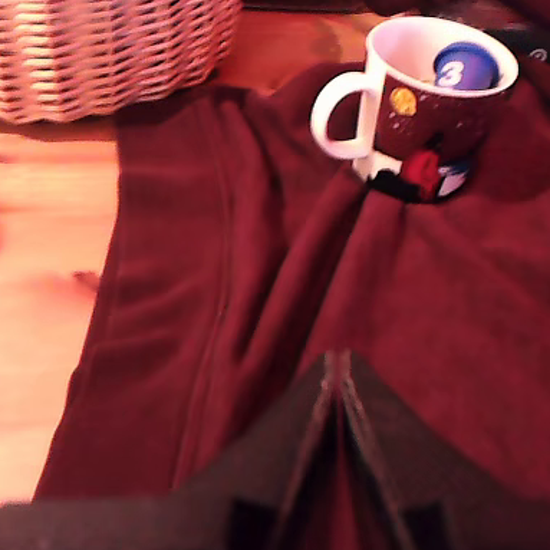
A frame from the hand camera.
Input: How about the cup at (422, 129), does it exceed 3.1 cm across? True or false?
Output: true
Input: Estimate depth: the cup at (422, 129). Report lengths in cm. Reply in plain English.
Output: The camera's distance to the cup at (422, 129) comes out to 33.9 cm.
Input: What's the z-distance of the blue coffee capsule from the camera? Report lengths in cm. Reply in plain English.
Output: From the lens, the blue coffee capsule is about 36.6 cm away.
